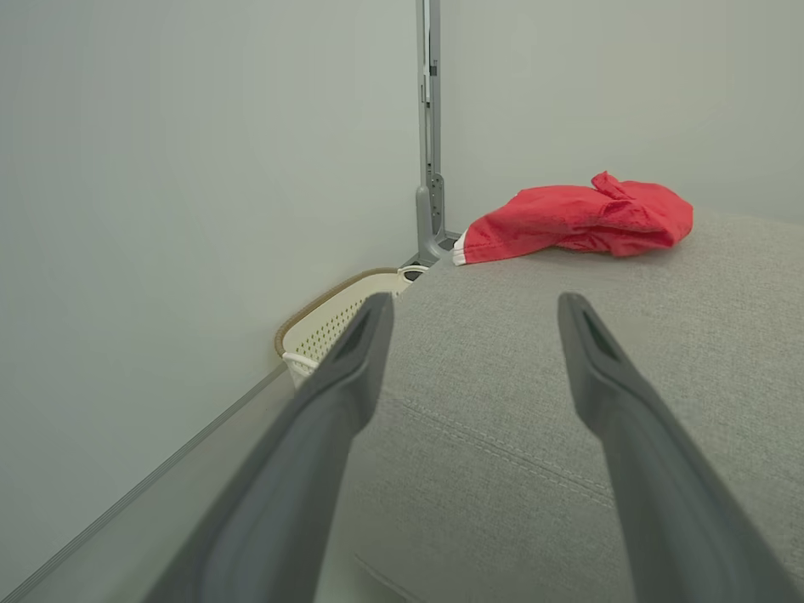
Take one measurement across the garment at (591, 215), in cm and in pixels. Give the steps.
True span ≈ 22.3 cm
Endpoints: (476, 220), (692, 211)
Apparent span = √((692 - 476)² + (220 - 211)²) = 216 px
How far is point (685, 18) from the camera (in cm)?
71.9
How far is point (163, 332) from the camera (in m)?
0.501
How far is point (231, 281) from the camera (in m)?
0.576
